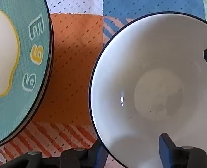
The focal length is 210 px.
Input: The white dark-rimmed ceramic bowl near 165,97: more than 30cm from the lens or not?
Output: No.
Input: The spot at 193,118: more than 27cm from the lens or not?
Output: No.
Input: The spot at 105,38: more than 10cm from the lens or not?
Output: Yes.
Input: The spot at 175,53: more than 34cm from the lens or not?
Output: No.
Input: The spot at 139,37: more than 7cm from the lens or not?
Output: Yes.
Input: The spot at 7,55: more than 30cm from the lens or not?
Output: No.
